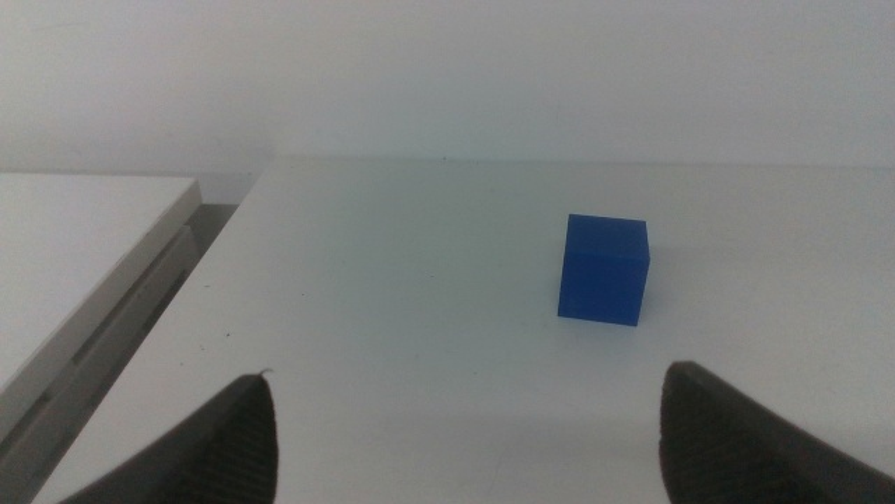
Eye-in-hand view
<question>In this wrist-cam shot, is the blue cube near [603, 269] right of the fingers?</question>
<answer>yep</answer>
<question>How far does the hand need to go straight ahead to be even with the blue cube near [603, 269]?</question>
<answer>25.4 cm</answer>
